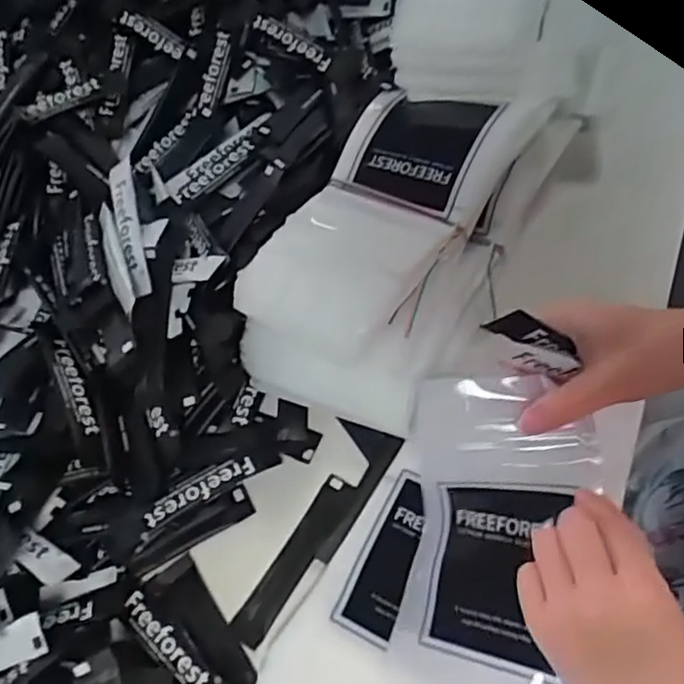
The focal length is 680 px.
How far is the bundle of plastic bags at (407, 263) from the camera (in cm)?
49.0
